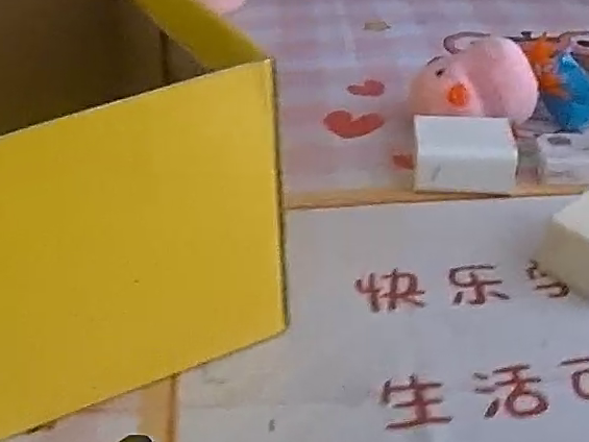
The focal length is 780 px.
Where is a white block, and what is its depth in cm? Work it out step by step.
Location: (464, 151)
Opposite edges: (413, 153), (517, 155)
Size in pixels = √((517 − 413)² + (155 − 153)²) = 104 px
True size ≈ 5.2 cm
Distance = focal length × true size / size in pixels = 780 × 5.2 / 104 = 39.0 cm
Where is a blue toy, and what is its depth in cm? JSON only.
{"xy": [571, 89], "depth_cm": 43.8}
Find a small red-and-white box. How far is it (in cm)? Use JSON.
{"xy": [587, 160], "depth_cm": 40.3}
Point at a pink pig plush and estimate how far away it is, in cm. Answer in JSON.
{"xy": [474, 78], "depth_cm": 41.5}
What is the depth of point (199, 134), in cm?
23.5
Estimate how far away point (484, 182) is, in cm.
39.0
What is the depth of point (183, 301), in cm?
26.8
